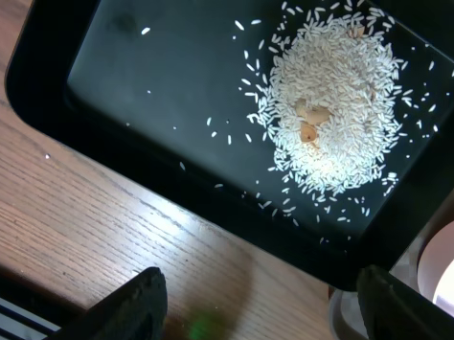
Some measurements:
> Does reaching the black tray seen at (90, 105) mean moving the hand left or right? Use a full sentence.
The black tray lies to the gripper's left.
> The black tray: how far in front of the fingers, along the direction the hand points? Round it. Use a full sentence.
The approach-axis offset between the TCP and the black tray is 6 inches.
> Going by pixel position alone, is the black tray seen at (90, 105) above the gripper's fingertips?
Yes.
